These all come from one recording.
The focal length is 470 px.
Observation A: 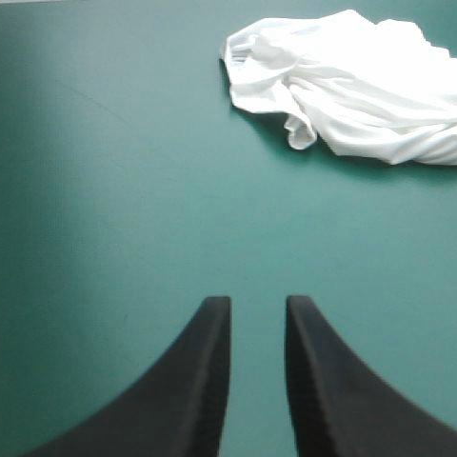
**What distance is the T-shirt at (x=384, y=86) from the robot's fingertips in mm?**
417 millimeters

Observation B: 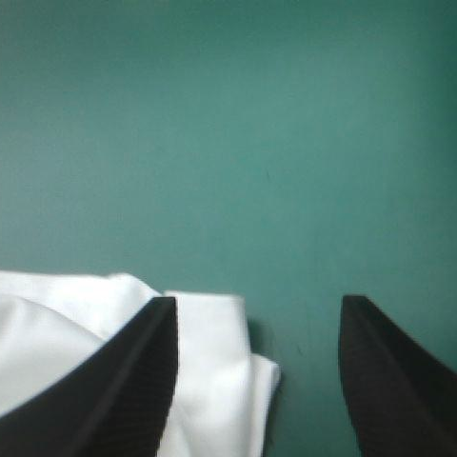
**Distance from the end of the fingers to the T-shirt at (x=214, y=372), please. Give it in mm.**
64 millimeters

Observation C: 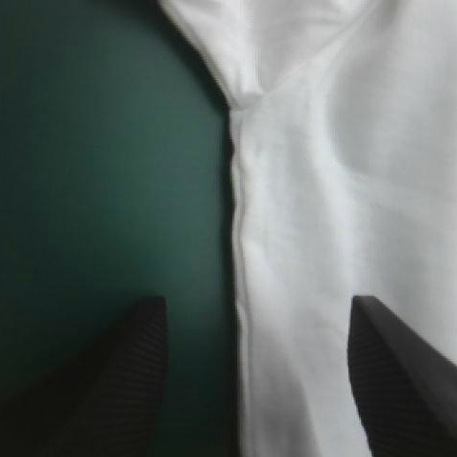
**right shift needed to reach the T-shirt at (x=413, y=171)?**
yes

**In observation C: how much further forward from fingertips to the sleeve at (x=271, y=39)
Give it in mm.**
58 millimeters

